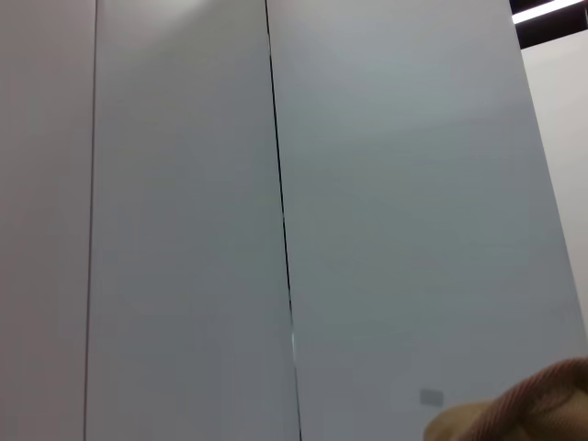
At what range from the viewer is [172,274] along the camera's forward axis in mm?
663

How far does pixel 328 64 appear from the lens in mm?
1006

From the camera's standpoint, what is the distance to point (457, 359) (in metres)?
0.763

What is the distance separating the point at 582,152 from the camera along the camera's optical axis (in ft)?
8.550

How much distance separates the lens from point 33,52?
0.549 metres

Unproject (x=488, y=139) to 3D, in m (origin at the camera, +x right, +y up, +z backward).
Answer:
(0.295, 0.124, -0.829)

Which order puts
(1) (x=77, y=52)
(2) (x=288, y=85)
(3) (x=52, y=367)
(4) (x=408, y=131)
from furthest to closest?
(2) (x=288, y=85)
(4) (x=408, y=131)
(1) (x=77, y=52)
(3) (x=52, y=367)

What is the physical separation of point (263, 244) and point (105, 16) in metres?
0.395

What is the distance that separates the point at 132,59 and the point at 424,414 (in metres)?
0.597

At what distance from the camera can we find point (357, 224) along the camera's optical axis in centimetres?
89.1

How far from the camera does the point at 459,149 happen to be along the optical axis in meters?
0.846

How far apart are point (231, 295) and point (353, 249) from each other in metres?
0.223

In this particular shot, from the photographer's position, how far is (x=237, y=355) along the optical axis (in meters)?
0.746

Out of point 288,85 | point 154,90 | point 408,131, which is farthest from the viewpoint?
point 288,85

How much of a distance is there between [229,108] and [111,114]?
0.279 m

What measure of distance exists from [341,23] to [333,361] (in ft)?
1.955

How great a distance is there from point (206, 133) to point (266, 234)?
195 millimetres

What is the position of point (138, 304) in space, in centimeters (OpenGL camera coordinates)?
(-16.0, -8.7, -60.0)

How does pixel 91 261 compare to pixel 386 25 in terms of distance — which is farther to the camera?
pixel 386 25

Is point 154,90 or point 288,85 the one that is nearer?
point 154,90

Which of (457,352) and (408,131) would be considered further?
(408,131)

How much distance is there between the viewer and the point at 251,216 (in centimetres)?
86.9

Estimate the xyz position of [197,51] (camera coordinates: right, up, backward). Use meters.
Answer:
(-0.134, 0.254, -0.833)
